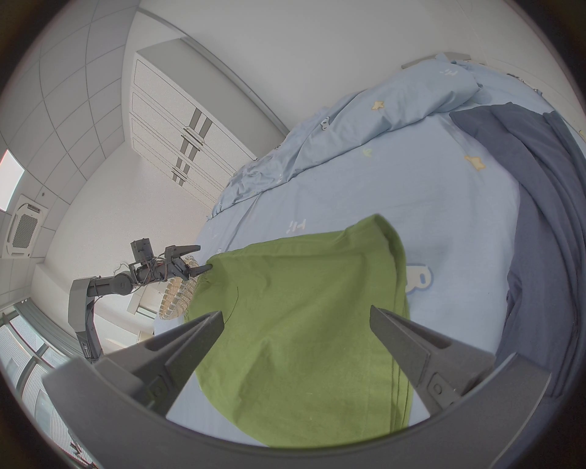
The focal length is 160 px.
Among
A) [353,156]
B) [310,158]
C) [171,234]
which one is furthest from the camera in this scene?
[171,234]

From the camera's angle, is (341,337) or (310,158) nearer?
(341,337)

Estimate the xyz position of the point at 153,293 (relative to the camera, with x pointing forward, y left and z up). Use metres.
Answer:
(2.448, 2.827, -1.189)

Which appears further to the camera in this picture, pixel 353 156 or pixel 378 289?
pixel 353 156

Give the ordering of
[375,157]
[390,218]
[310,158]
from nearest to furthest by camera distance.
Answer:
[390,218] < [375,157] < [310,158]

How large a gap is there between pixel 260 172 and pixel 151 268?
1.749 feet

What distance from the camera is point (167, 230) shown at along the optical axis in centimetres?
246.3

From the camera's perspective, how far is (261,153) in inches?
48.26

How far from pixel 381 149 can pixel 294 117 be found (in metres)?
1.35

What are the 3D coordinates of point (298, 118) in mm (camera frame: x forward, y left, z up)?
(1264, -54, 1087)

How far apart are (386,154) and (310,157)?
231 millimetres

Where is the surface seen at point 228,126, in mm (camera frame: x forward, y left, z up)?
(1031, 493, 840)

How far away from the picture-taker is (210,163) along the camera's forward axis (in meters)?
1.42

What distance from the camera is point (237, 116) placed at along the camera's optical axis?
109.1 cm

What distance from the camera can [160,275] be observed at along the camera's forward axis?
0.38 metres

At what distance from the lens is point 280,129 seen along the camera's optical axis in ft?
4.58

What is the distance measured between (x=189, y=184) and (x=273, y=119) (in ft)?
4.72

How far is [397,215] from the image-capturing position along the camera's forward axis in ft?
0.61

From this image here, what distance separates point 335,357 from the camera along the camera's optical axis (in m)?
0.13

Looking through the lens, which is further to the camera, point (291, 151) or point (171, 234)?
point (171, 234)

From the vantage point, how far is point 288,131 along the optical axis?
4.603 ft

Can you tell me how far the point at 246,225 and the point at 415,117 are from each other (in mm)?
566

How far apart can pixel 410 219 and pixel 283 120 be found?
63.12 inches
